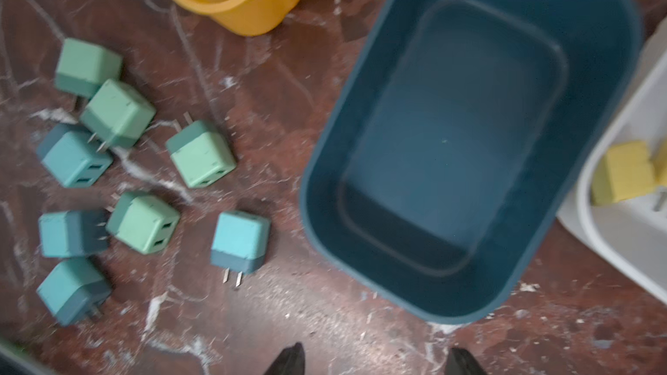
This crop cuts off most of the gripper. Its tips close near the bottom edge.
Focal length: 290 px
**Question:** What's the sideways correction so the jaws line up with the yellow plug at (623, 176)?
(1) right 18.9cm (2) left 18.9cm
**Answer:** 1

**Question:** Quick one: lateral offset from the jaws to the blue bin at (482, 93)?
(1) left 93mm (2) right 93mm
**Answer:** 2

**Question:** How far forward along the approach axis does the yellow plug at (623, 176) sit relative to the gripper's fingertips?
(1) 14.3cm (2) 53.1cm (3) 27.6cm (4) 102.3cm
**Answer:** 1

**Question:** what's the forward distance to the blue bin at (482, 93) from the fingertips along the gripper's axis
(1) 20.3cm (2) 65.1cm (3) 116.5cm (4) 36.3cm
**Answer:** 1

